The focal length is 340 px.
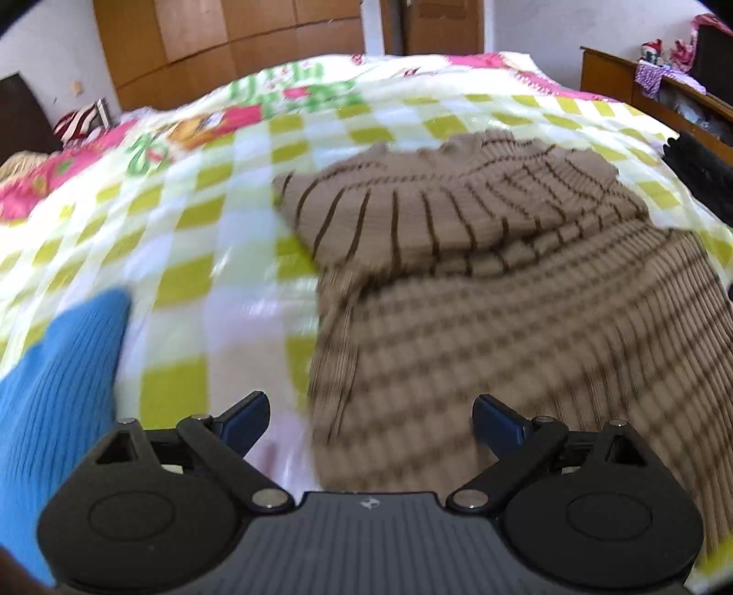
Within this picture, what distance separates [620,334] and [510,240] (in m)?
0.119

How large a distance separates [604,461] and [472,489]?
38 millimetres

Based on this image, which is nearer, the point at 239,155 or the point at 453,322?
the point at 453,322

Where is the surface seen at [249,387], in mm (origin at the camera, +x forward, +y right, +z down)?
(189, -70, 42)

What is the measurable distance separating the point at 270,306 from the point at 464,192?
20.7 centimetres

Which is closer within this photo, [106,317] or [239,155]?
[106,317]

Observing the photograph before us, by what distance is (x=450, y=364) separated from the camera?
0.183 metres

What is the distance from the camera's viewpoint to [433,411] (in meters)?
0.164

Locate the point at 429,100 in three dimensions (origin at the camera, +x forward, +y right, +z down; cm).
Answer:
(48.4, 10.0, -36.4)

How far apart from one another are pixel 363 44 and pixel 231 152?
1.992m

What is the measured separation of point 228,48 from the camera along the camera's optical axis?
1.468 metres

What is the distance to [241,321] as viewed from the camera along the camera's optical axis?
0.732 ft

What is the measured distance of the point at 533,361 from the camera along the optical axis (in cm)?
17.0

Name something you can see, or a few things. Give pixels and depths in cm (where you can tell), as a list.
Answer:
- side cabinet (609, 75): 90.8 cm
- checked bedspread (193, 219): 32.2 cm
- blue knitted garment (60, 388)

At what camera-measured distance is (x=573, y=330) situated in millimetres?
179

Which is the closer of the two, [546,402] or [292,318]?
[546,402]

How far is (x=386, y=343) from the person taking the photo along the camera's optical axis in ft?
0.646

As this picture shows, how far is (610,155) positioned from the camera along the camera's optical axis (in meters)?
0.358
